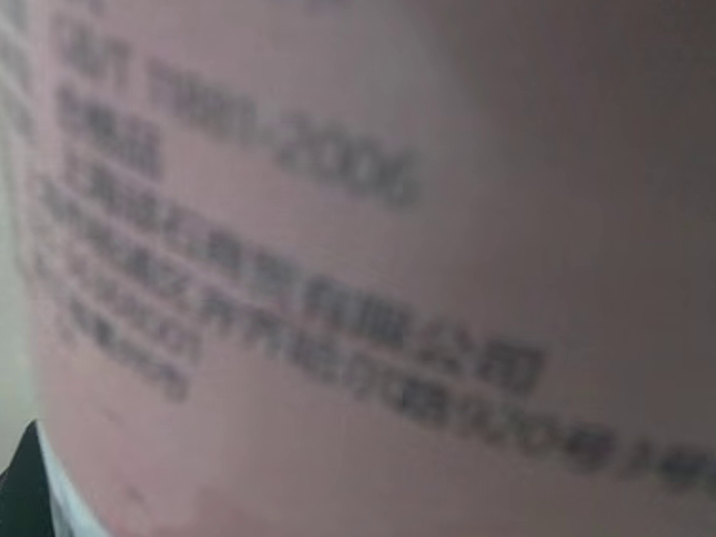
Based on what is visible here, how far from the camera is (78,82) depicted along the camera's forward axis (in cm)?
4.9

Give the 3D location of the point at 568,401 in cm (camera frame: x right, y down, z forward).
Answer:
(1.3, 0.8, 4.7)

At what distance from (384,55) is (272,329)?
0.017m

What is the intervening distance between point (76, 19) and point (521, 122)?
1.13 inches

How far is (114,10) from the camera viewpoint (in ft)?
0.152

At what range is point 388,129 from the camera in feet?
0.141

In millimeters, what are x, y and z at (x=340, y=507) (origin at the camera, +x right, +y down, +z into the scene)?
(-1, 16, 49)

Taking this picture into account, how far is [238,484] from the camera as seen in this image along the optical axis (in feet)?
0.164

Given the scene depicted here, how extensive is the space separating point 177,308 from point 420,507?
21 millimetres

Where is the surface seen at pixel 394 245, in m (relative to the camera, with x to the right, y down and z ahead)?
(0.002, -0.001, 0.044)

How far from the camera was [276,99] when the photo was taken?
4.4 cm

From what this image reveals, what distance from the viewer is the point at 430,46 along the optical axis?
0.042 meters

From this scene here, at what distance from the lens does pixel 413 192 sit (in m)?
0.044

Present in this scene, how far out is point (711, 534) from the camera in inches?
1.99

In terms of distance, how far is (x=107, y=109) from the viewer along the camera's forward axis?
4.8 cm

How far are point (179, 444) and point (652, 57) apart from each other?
1.48 inches
